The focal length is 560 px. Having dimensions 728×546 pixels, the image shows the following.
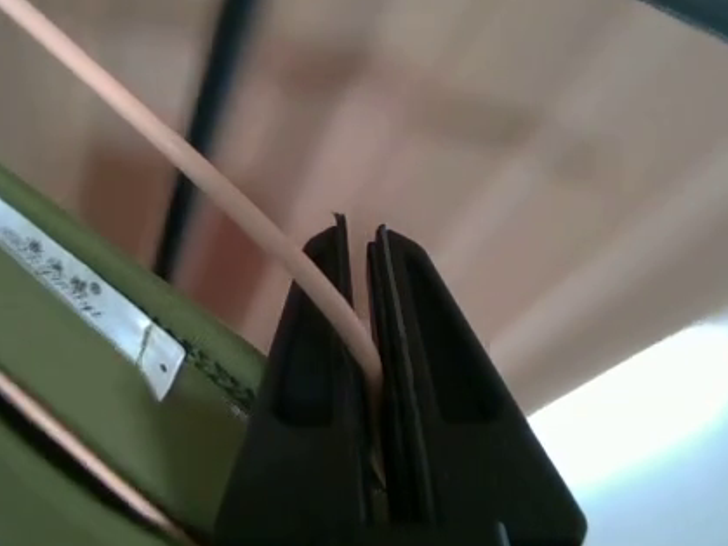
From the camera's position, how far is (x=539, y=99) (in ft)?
1.80

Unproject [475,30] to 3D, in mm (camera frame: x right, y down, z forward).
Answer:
(91, -200, 474)

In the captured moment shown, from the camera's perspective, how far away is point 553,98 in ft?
1.80

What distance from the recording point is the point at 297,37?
45.8 centimetres

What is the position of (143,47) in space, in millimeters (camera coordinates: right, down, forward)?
(-180, -183, 446)

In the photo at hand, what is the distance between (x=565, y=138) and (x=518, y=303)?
322 millimetres

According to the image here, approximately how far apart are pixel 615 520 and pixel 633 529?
0.03 m

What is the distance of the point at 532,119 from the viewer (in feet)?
1.86

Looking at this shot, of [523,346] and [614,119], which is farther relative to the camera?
[523,346]

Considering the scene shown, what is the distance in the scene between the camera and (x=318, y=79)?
1.630 feet

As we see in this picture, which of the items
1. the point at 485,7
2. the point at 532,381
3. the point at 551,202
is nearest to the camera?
the point at 485,7

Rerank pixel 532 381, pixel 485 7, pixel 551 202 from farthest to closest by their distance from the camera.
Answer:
pixel 532 381 > pixel 551 202 > pixel 485 7

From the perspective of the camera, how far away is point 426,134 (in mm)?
567

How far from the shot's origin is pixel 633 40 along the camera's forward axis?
506 millimetres

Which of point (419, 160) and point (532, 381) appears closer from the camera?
point (419, 160)

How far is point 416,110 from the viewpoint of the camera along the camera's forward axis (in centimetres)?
53.9

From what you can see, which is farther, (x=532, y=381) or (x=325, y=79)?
(x=532, y=381)

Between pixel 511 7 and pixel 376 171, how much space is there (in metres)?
0.21

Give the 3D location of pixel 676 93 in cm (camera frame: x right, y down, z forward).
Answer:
(29.9, -17.3, 56.3)

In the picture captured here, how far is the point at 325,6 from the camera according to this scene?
0.44 m

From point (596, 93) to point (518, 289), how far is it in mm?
338

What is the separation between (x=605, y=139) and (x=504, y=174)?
10.5 centimetres

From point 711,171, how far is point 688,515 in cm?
53.6
